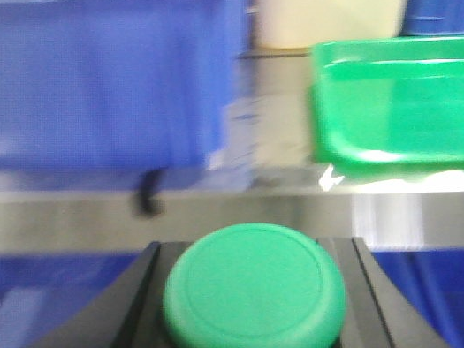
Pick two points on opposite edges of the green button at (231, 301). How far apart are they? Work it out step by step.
Real size ≈ 3.5 cm
Edges: (163, 301), (344, 301)
Size in pixels = 344 - 163 = 181 px
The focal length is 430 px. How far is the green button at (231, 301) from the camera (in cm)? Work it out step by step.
Distance = focal length · real size / size in pixels = 430 · 3.5 / 181 = 8.3 cm
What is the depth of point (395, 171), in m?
0.345
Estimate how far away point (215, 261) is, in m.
0.092
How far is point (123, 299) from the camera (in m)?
0.088
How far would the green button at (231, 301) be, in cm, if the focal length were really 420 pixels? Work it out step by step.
Distance = focal length · real size / size in pixels = 420 · 3.5 / 181 = 8.1 cm
